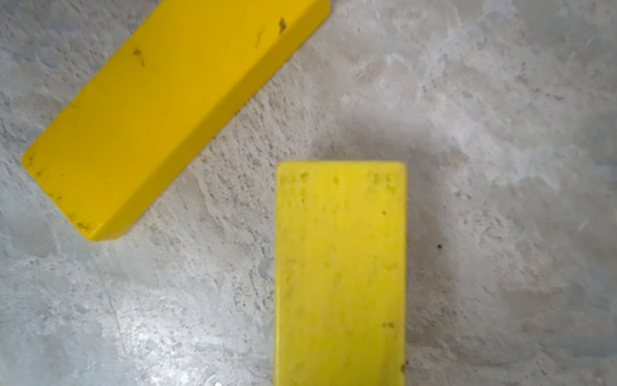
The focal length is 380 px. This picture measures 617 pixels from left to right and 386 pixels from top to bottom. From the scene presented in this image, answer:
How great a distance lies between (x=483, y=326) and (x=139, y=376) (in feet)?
0.349

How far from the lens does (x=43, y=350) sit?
12.4 centimetres

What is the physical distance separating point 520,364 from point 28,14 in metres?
0.187

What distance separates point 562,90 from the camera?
0.111 m

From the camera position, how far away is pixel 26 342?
12.5 cm

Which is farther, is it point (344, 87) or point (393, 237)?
point (344, 87)

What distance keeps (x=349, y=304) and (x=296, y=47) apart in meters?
0.073

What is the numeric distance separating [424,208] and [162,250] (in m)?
0.083

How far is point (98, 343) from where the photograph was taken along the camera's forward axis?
0.401ft

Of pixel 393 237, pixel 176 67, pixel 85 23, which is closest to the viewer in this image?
pixel 393 237

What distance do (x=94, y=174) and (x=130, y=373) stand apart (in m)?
0.059

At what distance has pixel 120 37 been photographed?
0.126 meters

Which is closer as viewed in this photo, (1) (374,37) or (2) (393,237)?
(2) (393,237)

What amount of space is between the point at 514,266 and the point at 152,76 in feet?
0.381

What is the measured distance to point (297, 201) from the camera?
85 mm

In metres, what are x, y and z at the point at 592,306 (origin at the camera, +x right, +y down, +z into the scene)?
(0.084, 0.031, 0.106)

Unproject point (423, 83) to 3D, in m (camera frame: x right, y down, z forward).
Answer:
(0.036, -0.031, 0.116)

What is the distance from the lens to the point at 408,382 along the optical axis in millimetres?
111

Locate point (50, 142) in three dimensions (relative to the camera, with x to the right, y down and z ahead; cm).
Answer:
(-7.1, -1.3, 10.9)

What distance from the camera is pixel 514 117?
0.112m

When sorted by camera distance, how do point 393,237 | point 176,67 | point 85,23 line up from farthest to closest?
1. point 85,23
2. point 176,67
3. point 393,237

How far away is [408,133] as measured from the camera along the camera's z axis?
0.116 meters
